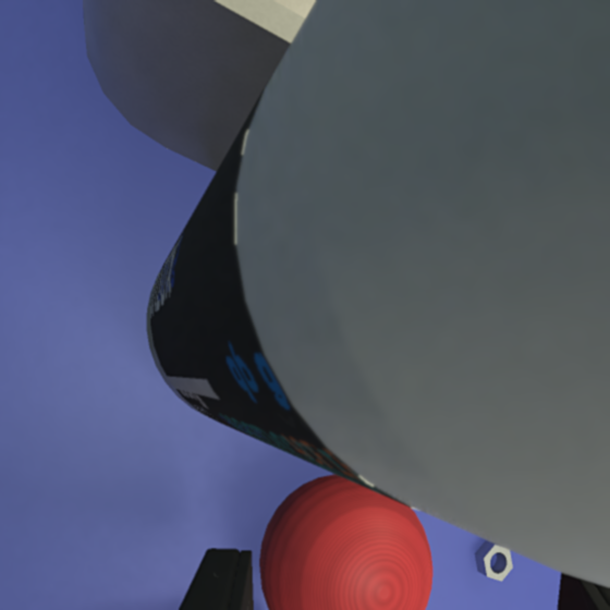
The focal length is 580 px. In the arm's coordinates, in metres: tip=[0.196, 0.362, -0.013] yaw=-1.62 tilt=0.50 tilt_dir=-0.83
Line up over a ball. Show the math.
Ball: at (344, 551)
Where the gripper would land: (391, 586)
Offset right in the image ≈ -0.009 m
Offset up in the image ≈ 0.008 m
Image right, in the arm's axes = (cos(yaw), sin(yaw)) = (cos(-1.62), sin(-1.62)) = (-0.049, -0.999)
Image up, in the arm's axes = (-sin(yaw), cos(yaw)) = (0.999, -0.049)
Move = offset right × image right + offset up × image up = -0.009 × (-0.049, -0.999) + 0.008 × (0.999, -0.049) = (0.008, 0.009) m
New position = tip + move = (0.196, 0.362) + (0.008, 0.009) = (0.204, 0.371) m
Distance to move = √(0.008² + 0.009²) = 0.012 m
Lined up before moving (within 0.02 m)? 0.012 < 0.02, so yes
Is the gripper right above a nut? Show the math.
Nut: at (500, 562)
Where the gripper would land: (391, 586)
Offset right in the image ≈ 0.060 m
Offset up in the image ≈ -0.013 m (measured parallel to the ground, though from here the point appears above the landing spot)
Image right, in the arm's axes = (cos(yaw), sin(yaw)) = (cos(-1.62), sin(-1.62)) = (-0.049, -0.999)
Image up, in the arm's axes = (-sin(yaw), cos(yaw)) = (0.999, -0.049)
Move = offset right × image right + offset up × image up = 0.060 × (-0.049, -0.999) + (-0.013) × (0.999, -0.049) = (-0.016, -0.059) m
New position = tip + move = (0.196, 0.362) + (-0.016, -0.059) = (0.180, 0.303) m
Distance to move = √((-0.016)² + (-0.059)²) = 0.061 m
Lined up (within 0.02 m)? 0.061 ≥ 0.02, so no
